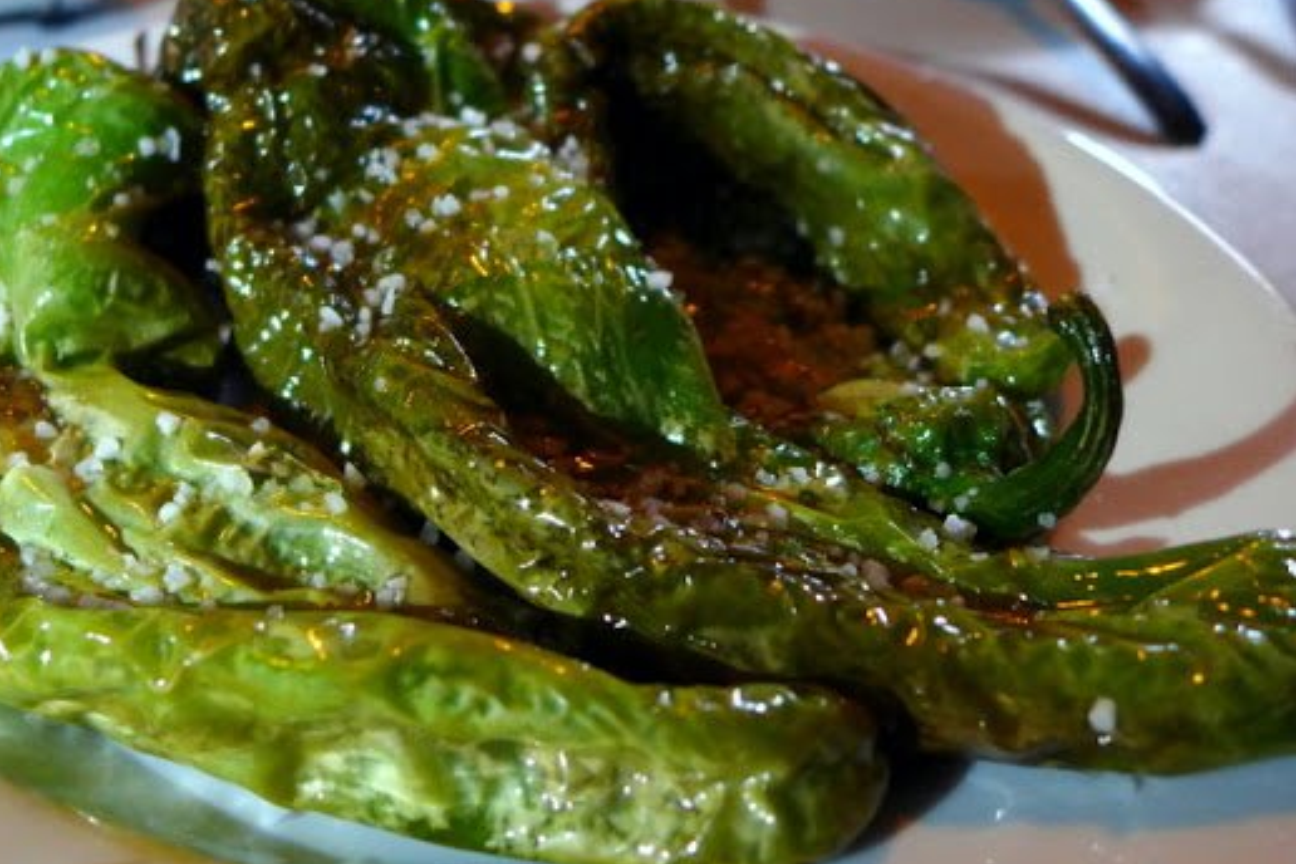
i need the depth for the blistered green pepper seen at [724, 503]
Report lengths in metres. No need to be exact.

0.28

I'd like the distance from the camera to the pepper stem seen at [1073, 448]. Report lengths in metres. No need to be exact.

0.28

